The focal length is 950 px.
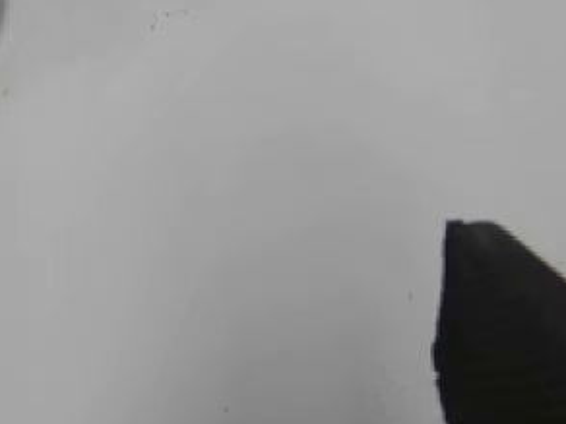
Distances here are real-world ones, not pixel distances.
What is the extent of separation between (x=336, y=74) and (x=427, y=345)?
13.2 cm

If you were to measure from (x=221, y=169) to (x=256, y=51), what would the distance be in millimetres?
68

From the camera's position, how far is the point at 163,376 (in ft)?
1.17

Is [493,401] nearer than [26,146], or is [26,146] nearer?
[493,401]

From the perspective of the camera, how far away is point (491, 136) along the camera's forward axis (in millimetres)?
422

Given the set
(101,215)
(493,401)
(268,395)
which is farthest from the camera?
(101,215)

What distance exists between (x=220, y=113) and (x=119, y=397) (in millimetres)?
133

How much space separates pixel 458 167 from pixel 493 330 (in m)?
0.31

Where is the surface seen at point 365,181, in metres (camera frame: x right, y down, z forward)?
(0.035, -0.013, 0.406)

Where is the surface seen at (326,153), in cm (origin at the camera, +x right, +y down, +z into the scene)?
(1.9, -2.5, 41.1)

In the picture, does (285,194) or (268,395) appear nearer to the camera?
(268,395)

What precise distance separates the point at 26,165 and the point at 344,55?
15.3 cm

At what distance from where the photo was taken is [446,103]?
0.43m

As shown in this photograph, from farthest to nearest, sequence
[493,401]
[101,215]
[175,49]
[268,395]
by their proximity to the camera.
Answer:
1. [175,49]
2. [101,215]
3. [268,395]
4. [493,401]

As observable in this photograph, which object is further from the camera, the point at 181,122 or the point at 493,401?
the point at 181,122

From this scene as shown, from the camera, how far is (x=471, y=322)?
11.3cm

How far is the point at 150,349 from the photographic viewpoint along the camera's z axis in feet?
1.19

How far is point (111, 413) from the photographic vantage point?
34.8cm

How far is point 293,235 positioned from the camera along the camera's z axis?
1.280 ft

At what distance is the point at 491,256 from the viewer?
4.28 inches

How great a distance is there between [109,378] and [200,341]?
3.6cm

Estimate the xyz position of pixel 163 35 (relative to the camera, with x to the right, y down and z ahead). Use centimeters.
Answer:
(-5.6, -8.3, 43.9)

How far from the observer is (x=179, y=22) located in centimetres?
44.3
